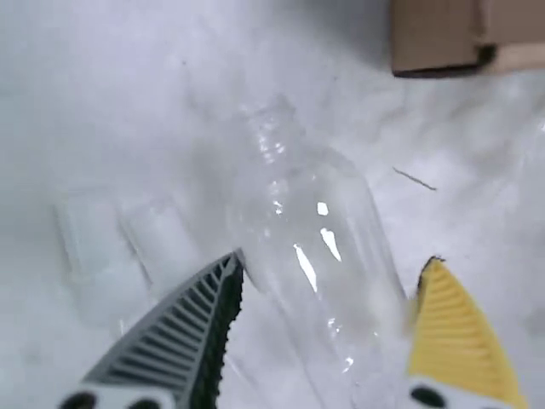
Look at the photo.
Operator: Is it the case that the spot at (400, 153) lies farther from the camera than the spot at (279, 360)?
Robot: No
Operator: Is it the case that the spot at (406, 266) lies farther from the camera than the spot at (249, 45)?
Robot: Yes
Operator: Is it the case that the spot at (535, 54) lies farther from the camera than the spot at (52, 156)?
Robot: No
Operator: Depth reading at the spot at (145, 296)?
Robot: 140 millimeters
Operator: What is the true 3D distance from the spot at (249, 45) to the spot at (406, 266)?
Robot: 93 millimeters
